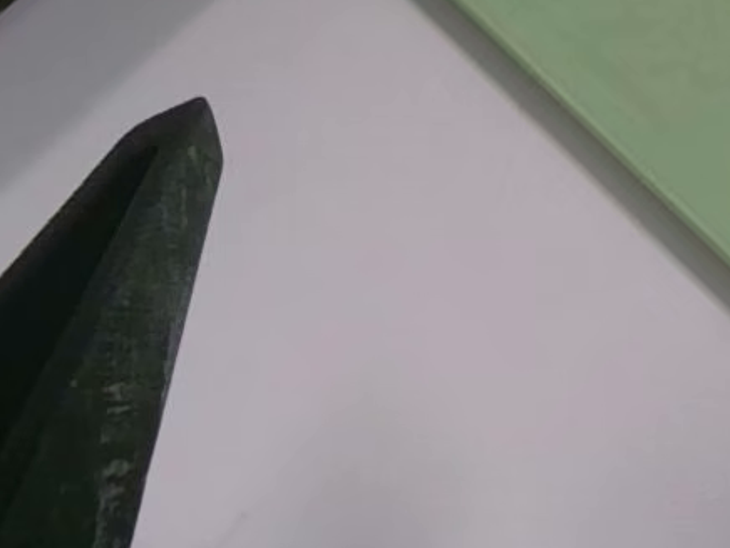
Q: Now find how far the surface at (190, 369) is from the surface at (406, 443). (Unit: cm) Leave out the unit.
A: 6.6
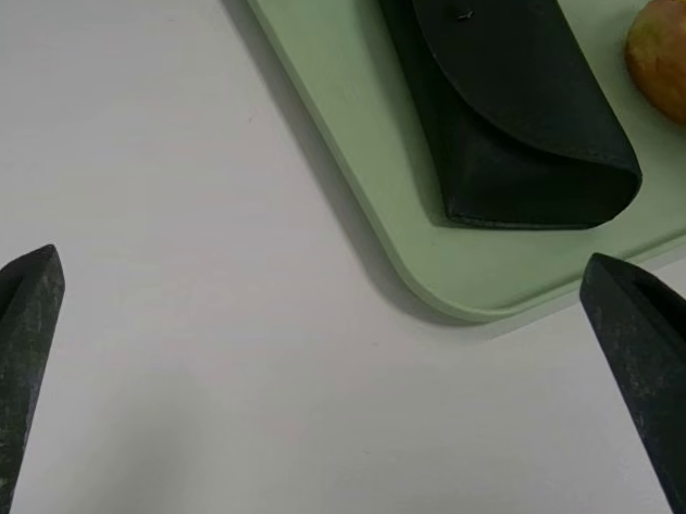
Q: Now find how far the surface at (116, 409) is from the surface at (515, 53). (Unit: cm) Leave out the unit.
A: 20.1
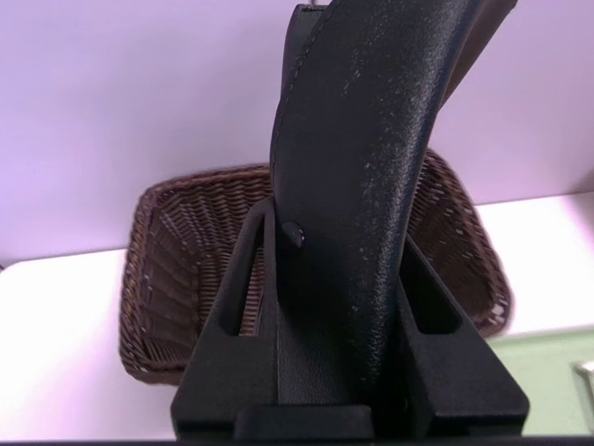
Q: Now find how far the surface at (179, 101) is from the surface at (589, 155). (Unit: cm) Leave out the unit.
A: 42.3
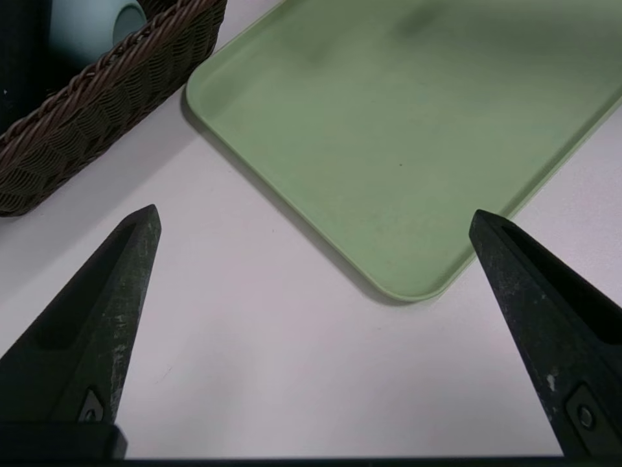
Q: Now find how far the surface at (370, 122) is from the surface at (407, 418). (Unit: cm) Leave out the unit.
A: 22.4
